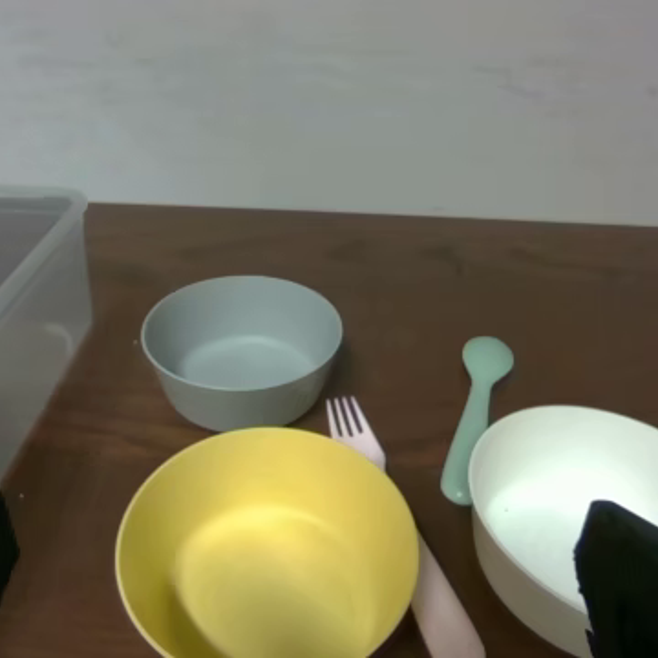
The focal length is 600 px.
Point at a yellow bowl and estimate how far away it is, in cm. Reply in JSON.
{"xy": [265, 556], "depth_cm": 27.2}
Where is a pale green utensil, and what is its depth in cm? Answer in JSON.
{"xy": [488, 359], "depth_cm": 38.6}
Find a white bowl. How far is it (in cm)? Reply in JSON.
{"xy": [562, 457], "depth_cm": 29.7}
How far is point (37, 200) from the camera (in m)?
0.382
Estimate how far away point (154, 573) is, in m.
0.247
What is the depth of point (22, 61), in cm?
53.4
